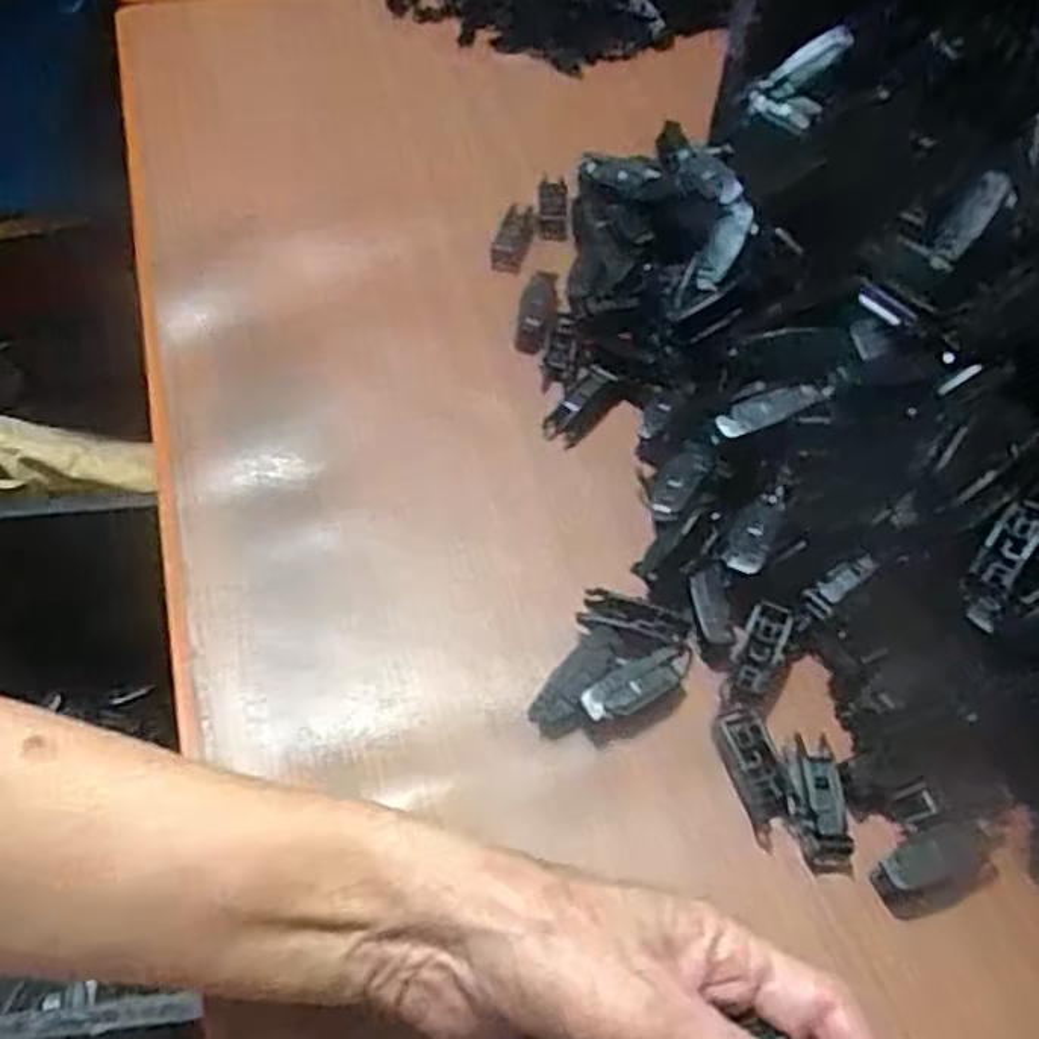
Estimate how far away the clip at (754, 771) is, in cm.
37.7
